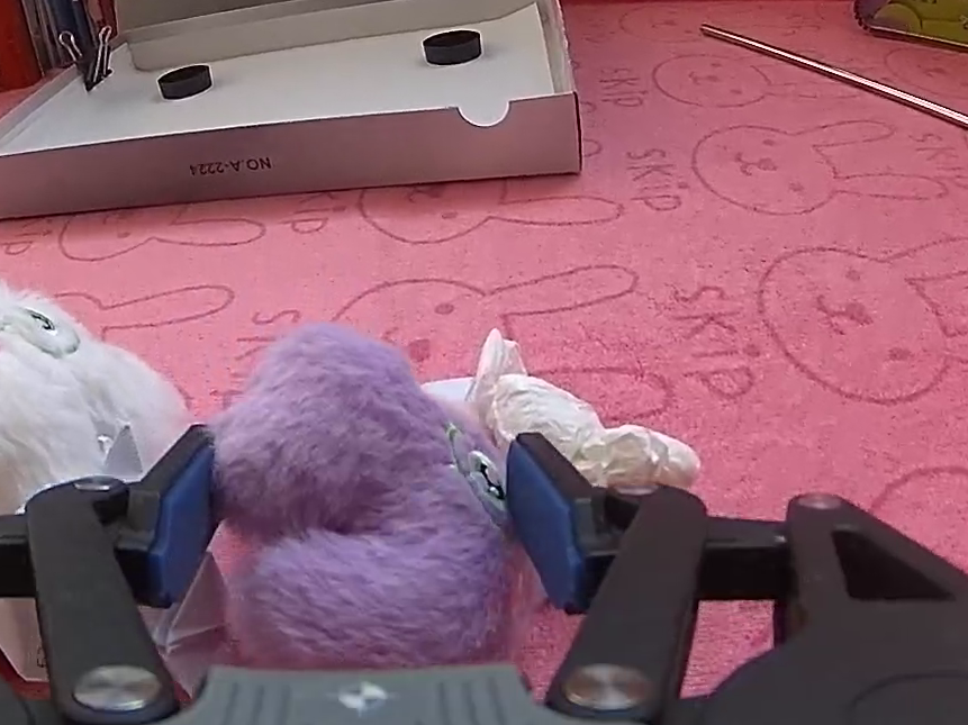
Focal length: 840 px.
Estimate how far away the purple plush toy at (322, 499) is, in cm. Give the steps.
Actual size: about 3.8 cm
Endpoints: (221, 508), (476, 487)
Size in the image = sqrt((476 - 221)^2 + (508 - 487)^2) = 256 px
Depth = focal length * actual size / size in the image = 840 * 3.8 / 256 = 12.5 cm
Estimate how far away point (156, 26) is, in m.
0.560
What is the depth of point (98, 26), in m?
0.628
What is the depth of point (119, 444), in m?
0.176
